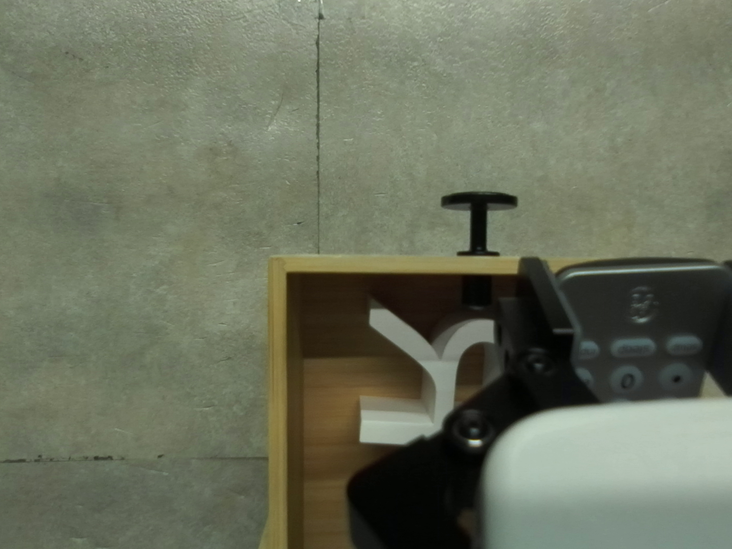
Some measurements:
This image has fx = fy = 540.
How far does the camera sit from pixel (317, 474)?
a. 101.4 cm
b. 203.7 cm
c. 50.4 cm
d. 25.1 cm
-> d
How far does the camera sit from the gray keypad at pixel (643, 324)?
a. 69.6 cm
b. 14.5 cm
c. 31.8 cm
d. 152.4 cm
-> b
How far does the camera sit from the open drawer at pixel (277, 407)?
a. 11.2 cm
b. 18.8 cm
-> b
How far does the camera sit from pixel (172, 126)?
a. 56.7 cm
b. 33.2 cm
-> b
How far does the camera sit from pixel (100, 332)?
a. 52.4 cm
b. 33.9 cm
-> b
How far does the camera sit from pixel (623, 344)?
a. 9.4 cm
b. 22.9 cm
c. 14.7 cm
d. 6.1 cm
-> c
